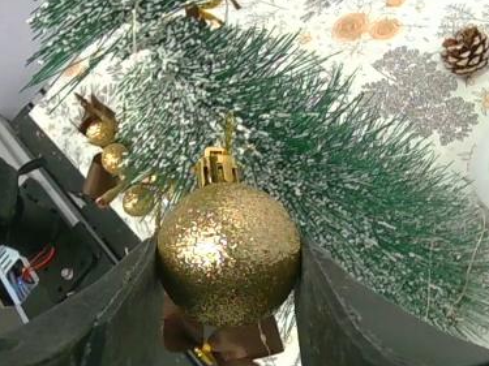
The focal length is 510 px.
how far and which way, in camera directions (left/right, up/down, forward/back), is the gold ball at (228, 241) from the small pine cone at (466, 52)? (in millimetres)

210 mm left, 132 mm down, 332 mm back.

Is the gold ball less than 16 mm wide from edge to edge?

No.

